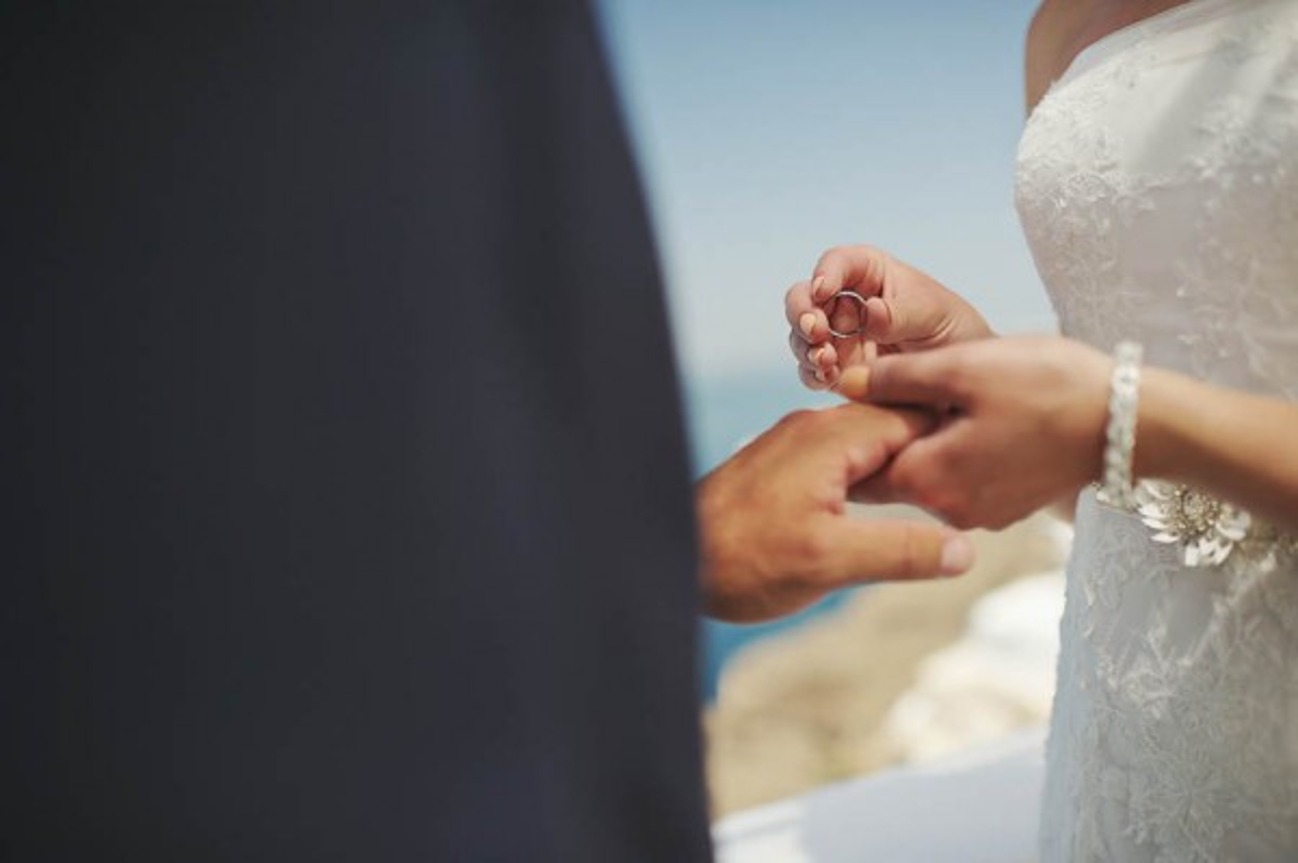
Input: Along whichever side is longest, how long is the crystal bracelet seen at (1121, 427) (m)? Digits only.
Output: 0.066
